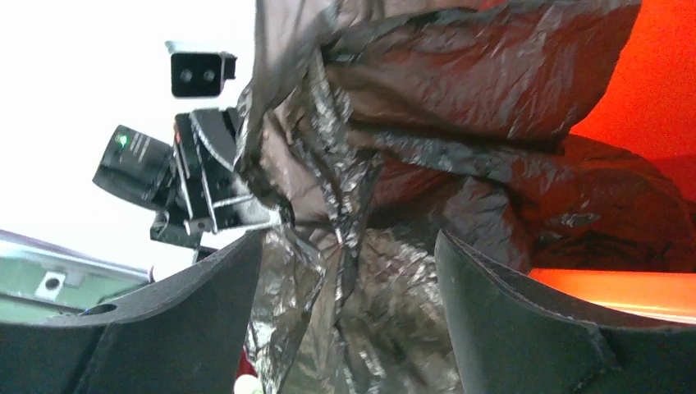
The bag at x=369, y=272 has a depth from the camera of 0.20 m.
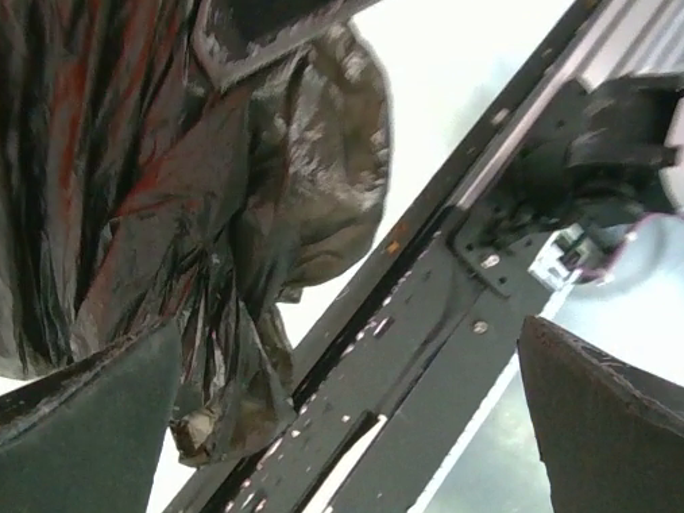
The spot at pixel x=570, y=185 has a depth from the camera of 0.40 m.
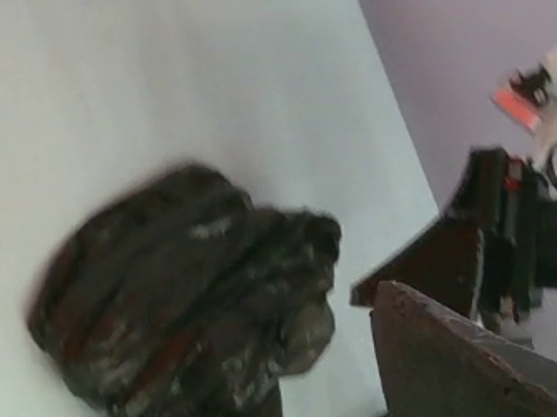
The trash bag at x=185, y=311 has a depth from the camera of 0.49 m.
